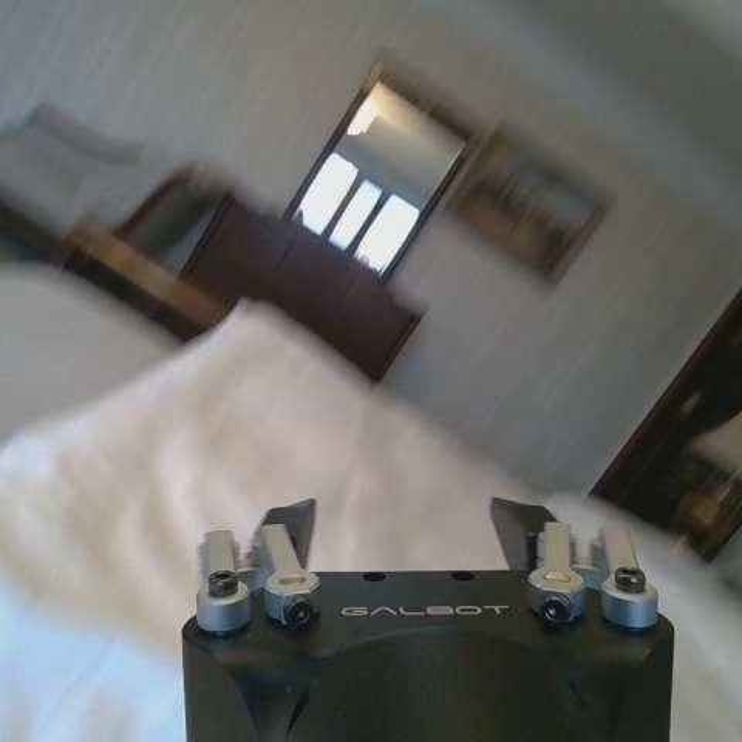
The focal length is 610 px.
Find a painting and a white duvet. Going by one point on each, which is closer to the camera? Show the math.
Painting: at (517, 200), depth ≈ 349.5 cm
White duvet: at (36, 578), depth ≈ 33.7 cm
Comparison: 33.7 < 349.5
Closer: white duvet
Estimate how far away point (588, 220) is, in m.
3.534
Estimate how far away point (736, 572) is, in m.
2.297
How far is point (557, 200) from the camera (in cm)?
350.6
